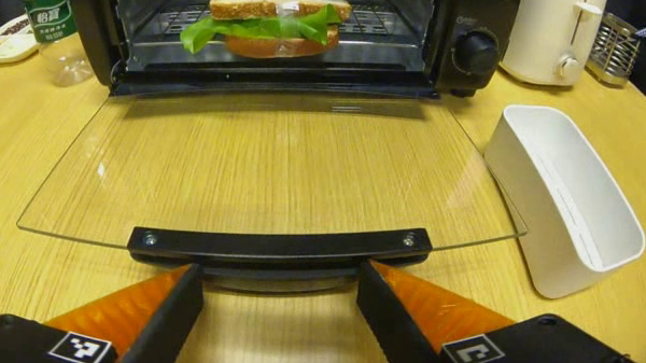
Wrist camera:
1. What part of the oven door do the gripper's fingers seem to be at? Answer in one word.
Handle
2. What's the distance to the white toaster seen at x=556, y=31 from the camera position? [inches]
9.6
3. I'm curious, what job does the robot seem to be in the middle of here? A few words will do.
Opening or closing a toaster oven
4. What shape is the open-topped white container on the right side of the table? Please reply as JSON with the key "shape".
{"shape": "rectangular with rounded corners"}
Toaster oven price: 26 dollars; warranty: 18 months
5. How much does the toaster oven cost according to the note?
The toaster oven costs 26 dollars.
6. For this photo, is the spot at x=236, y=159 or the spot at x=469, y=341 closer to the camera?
spot at x=469, y=341
